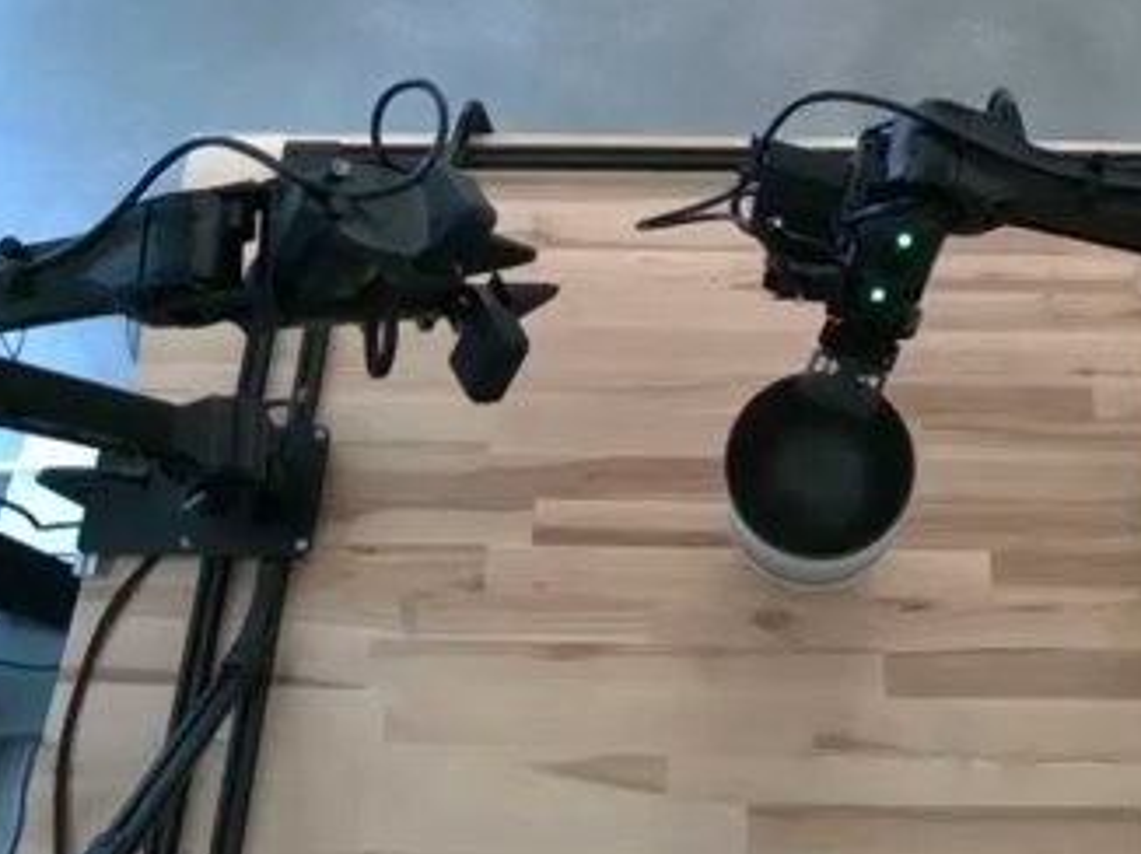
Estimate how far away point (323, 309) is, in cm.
69.2
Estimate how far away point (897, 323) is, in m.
0.80
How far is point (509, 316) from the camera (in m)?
0.73
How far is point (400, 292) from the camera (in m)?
0.72
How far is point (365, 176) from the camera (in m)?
0.64
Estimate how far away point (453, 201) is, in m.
0.71
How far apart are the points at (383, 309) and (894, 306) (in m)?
0.34
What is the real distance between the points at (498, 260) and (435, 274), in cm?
10.6
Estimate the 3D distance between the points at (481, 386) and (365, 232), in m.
0.15
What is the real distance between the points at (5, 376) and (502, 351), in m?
0.36
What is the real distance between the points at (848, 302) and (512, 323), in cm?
23.7
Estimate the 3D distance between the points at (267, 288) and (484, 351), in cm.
13.9
